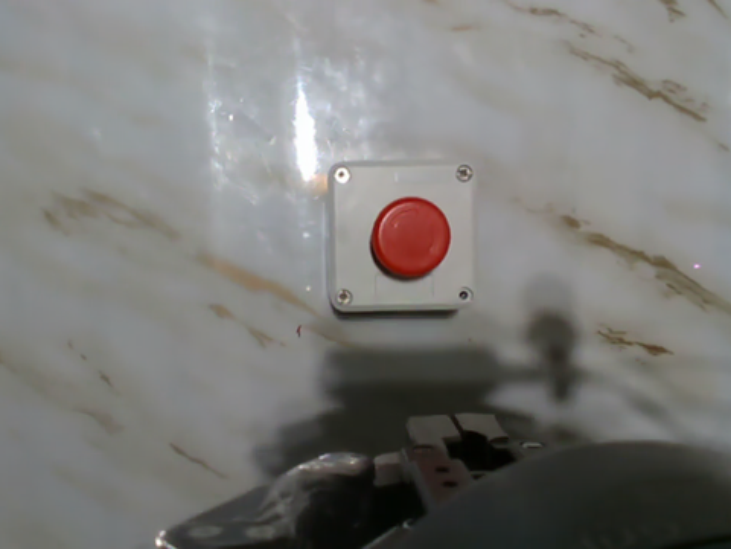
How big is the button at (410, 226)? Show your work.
Physical size: about 3.6 cm
Opposite edges: (410, 197), (410, 278)
Apparent size = 278 - 197 = 81 px
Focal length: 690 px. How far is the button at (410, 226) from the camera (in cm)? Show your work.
Distance = focal length * physical size / apparent size = 690 * 3.6 / 81 = 30.7 cm
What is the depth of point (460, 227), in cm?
32.7
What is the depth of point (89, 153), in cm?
39.1
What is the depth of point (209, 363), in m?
0.399
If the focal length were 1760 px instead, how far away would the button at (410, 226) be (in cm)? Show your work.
Distance = focal length * physical size / apparent size = 1760 * 3.6 / 81 = 78.2 cm
